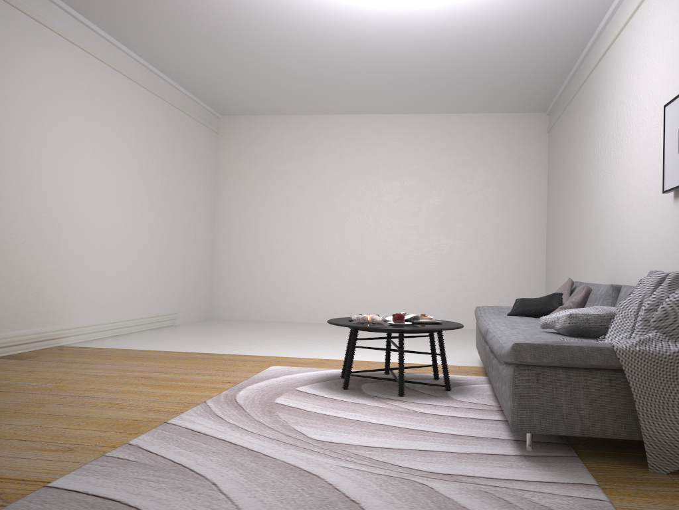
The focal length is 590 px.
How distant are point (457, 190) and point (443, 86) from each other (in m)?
1.74

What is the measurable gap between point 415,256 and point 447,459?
6461mm

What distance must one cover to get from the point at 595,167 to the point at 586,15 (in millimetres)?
1418

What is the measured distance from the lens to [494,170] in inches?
340

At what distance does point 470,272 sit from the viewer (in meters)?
8.66

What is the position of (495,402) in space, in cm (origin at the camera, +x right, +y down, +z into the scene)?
(95, 90, 355)

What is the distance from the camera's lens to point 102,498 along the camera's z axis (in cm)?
197

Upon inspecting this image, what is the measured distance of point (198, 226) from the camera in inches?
345

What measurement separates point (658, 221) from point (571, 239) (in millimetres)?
2823

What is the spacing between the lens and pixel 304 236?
29.9ft

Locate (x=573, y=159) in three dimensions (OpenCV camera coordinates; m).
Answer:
(2.73, -1.11, 6.75)

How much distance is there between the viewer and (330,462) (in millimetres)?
2371

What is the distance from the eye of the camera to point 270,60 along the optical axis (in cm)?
685

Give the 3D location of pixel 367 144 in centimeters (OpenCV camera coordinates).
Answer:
(42, -169, 900)

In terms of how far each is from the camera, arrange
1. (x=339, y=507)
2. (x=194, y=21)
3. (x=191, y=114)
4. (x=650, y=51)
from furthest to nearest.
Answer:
(x=191, y=114), (x=194, y=21), (x=650, y=51), (x=339, y=507)

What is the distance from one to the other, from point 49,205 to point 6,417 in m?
2.99

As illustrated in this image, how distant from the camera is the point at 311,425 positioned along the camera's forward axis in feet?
9.61

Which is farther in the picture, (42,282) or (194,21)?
(194,21)

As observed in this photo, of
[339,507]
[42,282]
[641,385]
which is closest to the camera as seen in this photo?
[339,507]

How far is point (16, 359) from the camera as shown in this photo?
4.85 metres

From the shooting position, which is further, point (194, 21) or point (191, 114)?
point (191, 114)

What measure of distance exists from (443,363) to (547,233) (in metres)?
5.19

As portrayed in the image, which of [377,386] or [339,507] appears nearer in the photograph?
[339,507]
